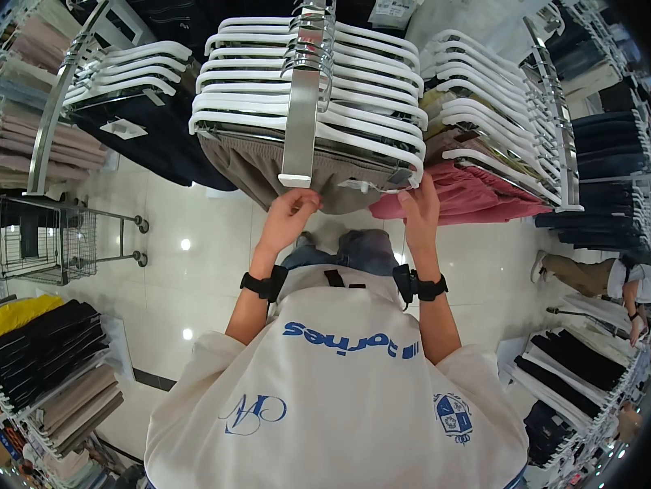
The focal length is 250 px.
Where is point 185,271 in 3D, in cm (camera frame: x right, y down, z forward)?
(-92.0, 18.2, 146.5)

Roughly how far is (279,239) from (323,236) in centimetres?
99.1

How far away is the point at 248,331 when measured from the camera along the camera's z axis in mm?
384

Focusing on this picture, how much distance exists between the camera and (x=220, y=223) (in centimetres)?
138.7

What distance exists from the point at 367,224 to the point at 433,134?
107.7cm

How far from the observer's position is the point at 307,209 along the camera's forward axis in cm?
42.1

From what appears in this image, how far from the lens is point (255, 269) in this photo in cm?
40.6

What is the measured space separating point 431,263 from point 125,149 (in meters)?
0.786

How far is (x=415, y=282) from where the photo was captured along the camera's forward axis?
16.39 inches

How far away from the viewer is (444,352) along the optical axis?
0.375m

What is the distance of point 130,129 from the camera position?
388 millimetres

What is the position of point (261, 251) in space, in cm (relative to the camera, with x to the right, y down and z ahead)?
(-10.6, 1.2, 41.1)

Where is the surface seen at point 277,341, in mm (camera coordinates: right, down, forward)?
(-58, 121, 293)

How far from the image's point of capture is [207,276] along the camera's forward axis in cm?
148.5

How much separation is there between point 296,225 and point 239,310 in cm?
17.3

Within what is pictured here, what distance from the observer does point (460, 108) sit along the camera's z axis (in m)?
0.332
